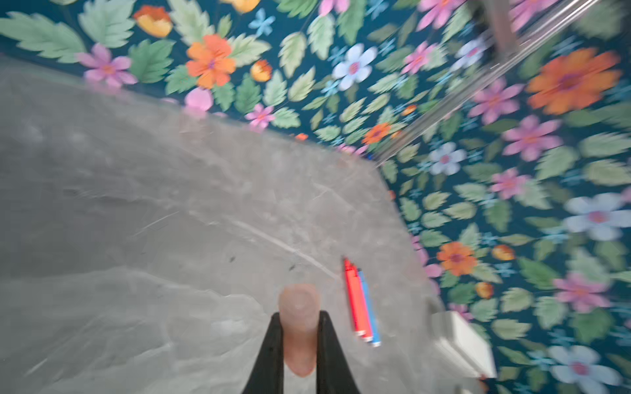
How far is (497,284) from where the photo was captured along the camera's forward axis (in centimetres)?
55.7

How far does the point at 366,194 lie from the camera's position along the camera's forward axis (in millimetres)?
600

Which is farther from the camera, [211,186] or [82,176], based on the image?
[211,186]

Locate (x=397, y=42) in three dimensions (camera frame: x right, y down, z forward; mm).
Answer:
(187, -289, 432)

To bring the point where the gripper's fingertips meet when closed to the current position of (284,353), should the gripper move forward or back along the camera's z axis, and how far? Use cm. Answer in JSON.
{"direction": "back", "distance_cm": 2.3}

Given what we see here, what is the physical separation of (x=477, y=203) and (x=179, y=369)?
27.91 inches

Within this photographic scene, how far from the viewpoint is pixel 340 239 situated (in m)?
0.448

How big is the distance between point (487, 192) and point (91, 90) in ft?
2.669

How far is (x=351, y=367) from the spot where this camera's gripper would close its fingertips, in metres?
0.313

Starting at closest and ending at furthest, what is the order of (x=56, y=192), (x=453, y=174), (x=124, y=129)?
(x=56, y=192)
(x=124, y=129)
(x=453, y=174)

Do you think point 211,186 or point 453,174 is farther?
point 453,174

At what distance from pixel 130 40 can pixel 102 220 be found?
0.230 m

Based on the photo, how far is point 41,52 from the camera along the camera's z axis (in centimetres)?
27.4

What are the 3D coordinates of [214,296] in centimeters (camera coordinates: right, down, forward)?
(-10.5, 10.8, 26.4)

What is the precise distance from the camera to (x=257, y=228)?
34.2 cm

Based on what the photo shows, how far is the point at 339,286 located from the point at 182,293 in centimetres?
25.1

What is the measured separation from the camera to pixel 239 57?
1.180 ft

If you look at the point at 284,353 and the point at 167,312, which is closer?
the point at 284,353

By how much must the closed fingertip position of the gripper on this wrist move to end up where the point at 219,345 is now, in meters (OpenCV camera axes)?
(-0.092, 0.100, 0.151)

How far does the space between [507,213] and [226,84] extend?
0.695 m

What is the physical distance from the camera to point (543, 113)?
49.5cm

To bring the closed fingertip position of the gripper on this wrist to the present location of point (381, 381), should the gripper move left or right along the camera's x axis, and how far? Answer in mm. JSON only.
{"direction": "right", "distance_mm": 128}

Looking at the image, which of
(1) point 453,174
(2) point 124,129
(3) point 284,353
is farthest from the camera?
(1) point 453,174

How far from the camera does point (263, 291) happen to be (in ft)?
0.995

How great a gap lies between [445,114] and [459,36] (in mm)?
209

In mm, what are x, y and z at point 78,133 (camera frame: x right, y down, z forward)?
(-258, -72, 254)

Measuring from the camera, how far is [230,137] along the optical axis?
0.394 meters
